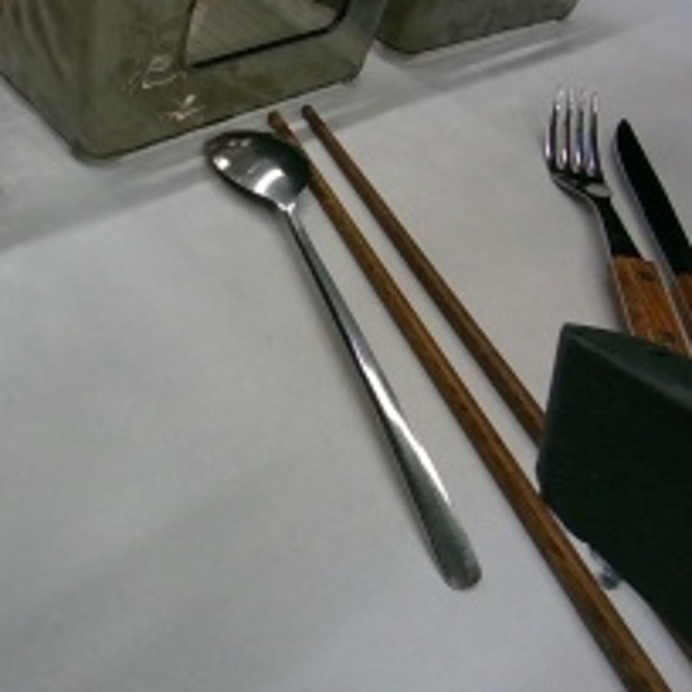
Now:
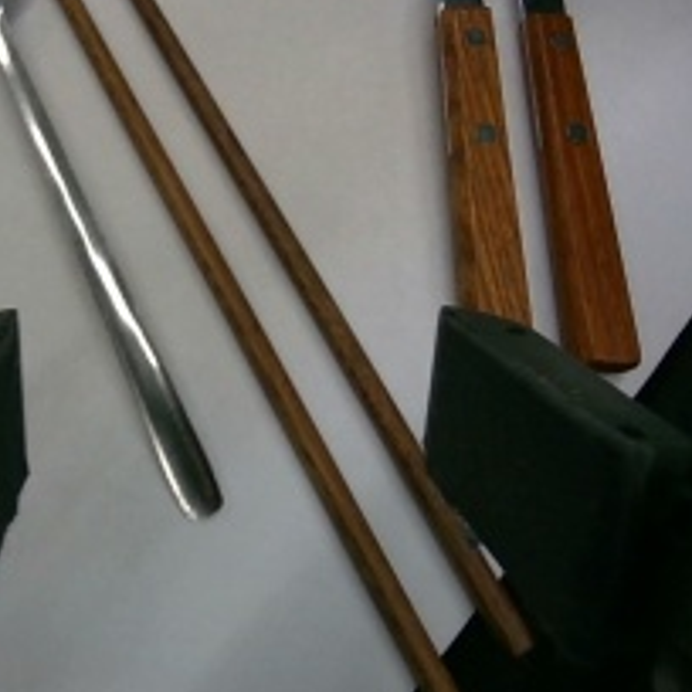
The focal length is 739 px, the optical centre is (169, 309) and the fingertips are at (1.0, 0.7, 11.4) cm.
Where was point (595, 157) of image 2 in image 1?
out of view
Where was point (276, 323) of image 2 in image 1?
[513, 444]
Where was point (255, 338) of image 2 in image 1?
[497, 446]
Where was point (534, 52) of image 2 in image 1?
[689, 299]
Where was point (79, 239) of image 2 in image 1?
[353, 352]
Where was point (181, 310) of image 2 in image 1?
[431, 418]
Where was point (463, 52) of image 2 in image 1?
[637, 283]
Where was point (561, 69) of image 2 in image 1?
out of view
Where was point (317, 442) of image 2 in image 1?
[562, 538]
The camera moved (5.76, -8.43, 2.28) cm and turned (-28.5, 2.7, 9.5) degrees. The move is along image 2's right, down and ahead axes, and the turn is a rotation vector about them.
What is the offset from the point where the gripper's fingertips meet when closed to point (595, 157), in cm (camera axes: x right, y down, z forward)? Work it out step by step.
In image 1: out of view, so can't triangulate
Estimated depth: about 18.9 cm
Right of the camera = (x - centre x) * depth / focal length = (595 - 169) * 18.9 / 739 = 10.9 cm
Down from the camera = (y - centre y) * depth / focal length = (157 - 309) * 18.9 / 739 = -3.9 cm
Offset = (right, down, depth) - fingertips = (10.9, -3.9, 18.9) - (1.0, 0.7, 11.4) = (9.9, -4.6, 7.5) cm
Between the fingers? no
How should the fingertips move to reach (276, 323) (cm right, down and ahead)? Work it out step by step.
In image 1: (513, 444)
Lens distortion: small
Without the rotation = (513, 444) rotated by (28.5, -2.7, -9.5) degrees = (475, 10)
Shift in y = 10 - 323 = -313 px
Pixels from centre = 10 - 309 = -299 px
Depth = (focal length * move down - pixels from centre * move ahead) / shift = (739 * (-8.43) - (-299) * 2.28) / (-313) = (-6229.77 - (-681.72)) / (-313) = -5548.05 / (-313) = 17.7 cm
Right of the camera = (x - centre x) * depth / focal length = (276 - 169) * 17.7 / 739 = 2.6 cm
Down from the camera = (y - centre y) * depth / focal length = (323 - 309) * 17.7 / 739 = 0.3 cm
Offset = (right, down, depth) - fingertips = (2.6, 0.3, 17.7) - (1.0, 0.7, 11.4) = (1.6, -0.4, 6.3) cm
Between the fingers? no
